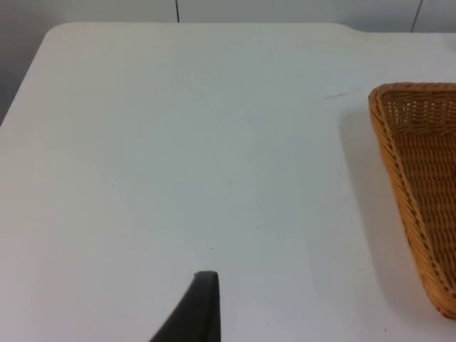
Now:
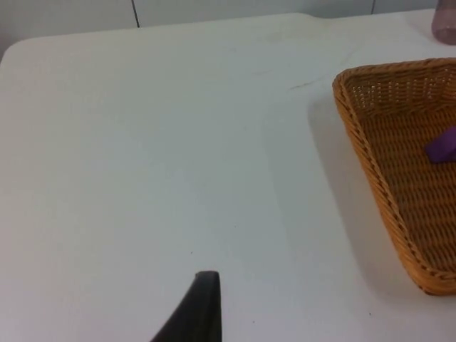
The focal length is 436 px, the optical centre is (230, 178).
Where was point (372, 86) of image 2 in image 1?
[408, 103]
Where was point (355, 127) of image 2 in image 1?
[389, 143]
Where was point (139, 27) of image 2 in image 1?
[178, 21]
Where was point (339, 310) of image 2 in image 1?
[355, 322]
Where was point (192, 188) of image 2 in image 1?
[217, 185]
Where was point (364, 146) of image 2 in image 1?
[396, 162]
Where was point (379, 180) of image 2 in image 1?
[408, 198]
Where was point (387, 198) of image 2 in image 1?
[416, 216]
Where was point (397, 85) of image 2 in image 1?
[432, 105]
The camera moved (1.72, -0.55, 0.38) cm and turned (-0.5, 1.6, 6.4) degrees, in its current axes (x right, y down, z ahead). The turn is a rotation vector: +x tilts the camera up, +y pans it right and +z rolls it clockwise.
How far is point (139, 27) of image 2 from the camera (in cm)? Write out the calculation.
In image 1: (178, 21)
Lens distortion: small
With the camera's turn undone = (178, 21) rotated by (0.5, -1.6, -6.4) degrees = (148, 24)
Disparity in x = 148 − 139 = 9 px, too small to triangulate
Depth ≈ 77.1 cm
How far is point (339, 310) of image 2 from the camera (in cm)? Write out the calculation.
In image 1: (355, 322)
Lens distortion: small
With the camera's turn undone = (355, 322) rotated by (0.5, -1.6, -6.4) degrees = (356, 303)
Disparity in x = 356 − 339 = 17 px
Pixels from centre = 356 − 230 = 126 px
Depth = (focal length × move right − pixels from centre × move ahead) / disparity = (436 × 1.72 − 126 × 0.38) / 17 = (749.92 − 47.88) / 17 = 702.04 / 17 = 41.3 cm
